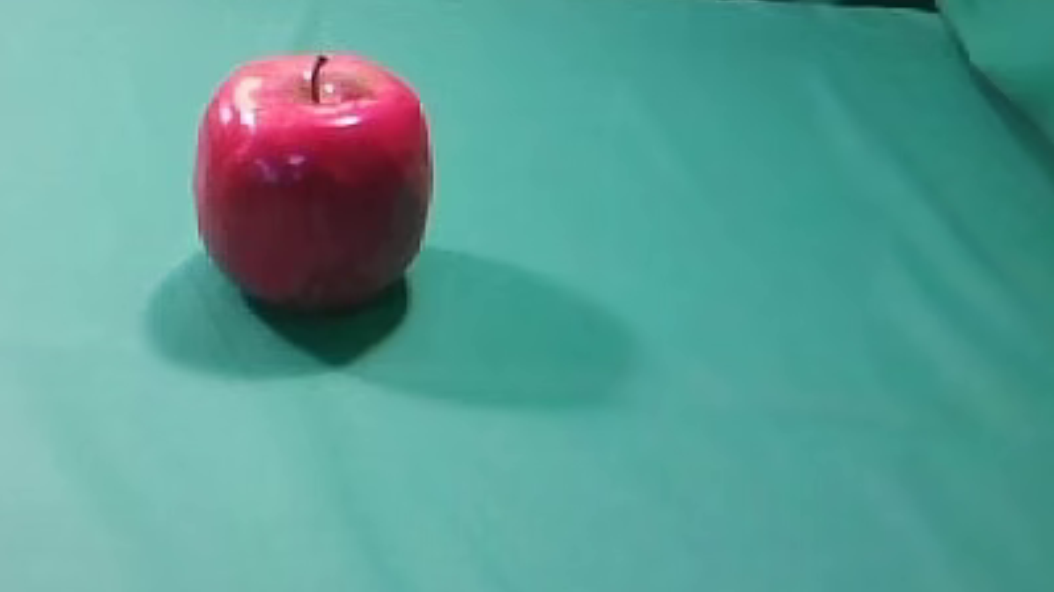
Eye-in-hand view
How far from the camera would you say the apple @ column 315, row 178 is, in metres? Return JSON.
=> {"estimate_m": 0.38}
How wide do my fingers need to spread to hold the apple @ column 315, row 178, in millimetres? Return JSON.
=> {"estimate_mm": 72}
